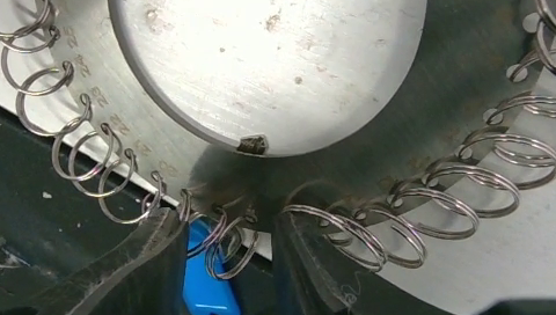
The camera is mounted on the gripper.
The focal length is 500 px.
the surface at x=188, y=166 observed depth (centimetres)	16
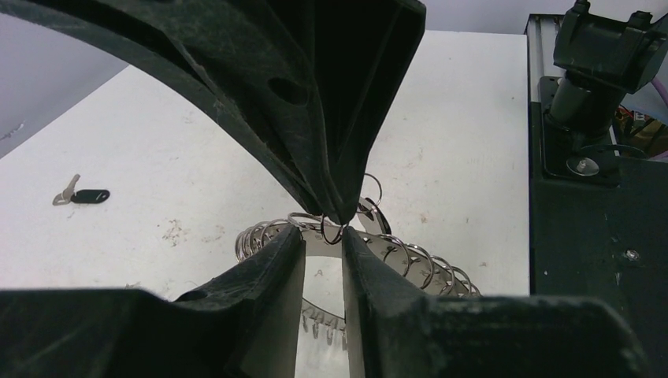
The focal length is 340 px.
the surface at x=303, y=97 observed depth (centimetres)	7
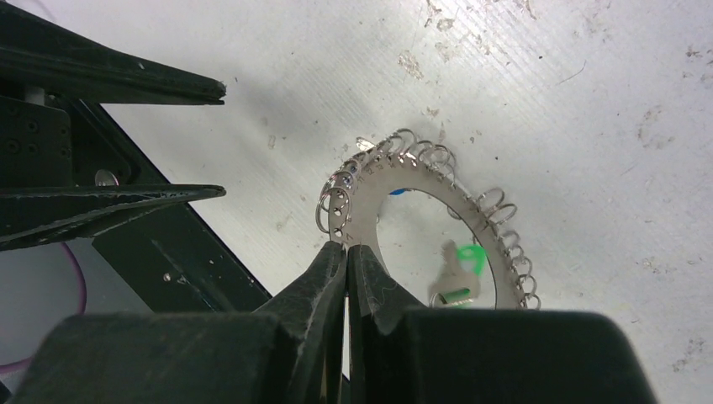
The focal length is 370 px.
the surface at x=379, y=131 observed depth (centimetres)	27
